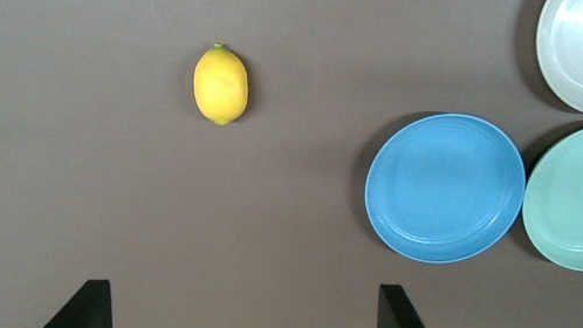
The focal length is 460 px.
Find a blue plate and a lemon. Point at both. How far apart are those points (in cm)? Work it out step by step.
Blue plate: pixel (446, 179), depth ~ 57.9 cm
Lemon: pixel (221, 91), depth ~ 50.6 cm
Offset in the image plane ~ 29.8 cm
Depth offset = 57.9 - 50.6 = 7.3 cm
Distance = sqrt(offset in the image plane**2 + depth offset**2) = sqrt(29.8**2 + 7.3**2) = 30.7 cm
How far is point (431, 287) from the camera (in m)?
0.622
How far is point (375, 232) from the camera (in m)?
0.605
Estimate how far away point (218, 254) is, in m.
0.620
